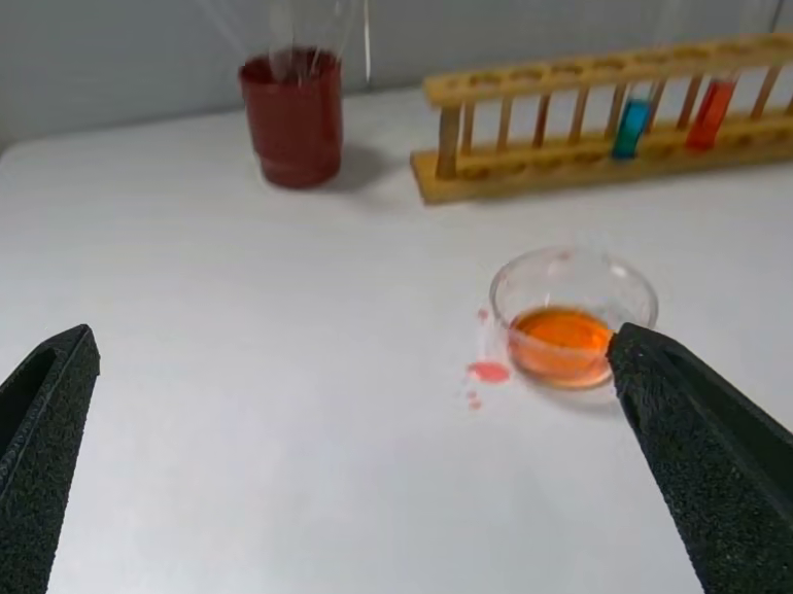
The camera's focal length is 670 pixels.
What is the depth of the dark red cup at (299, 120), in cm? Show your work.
True size ≈ 9.9 cm
Endpoints: (288, 66), (314, 185)
Size in the image = √((314 − 288)² + (185 − 66)²) = 122 px
Depth = focal length × true size / size in the image = 670 × 9.9 / 122 = 54.4 cm
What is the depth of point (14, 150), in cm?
65.8
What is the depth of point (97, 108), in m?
0.675
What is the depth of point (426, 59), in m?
0.658
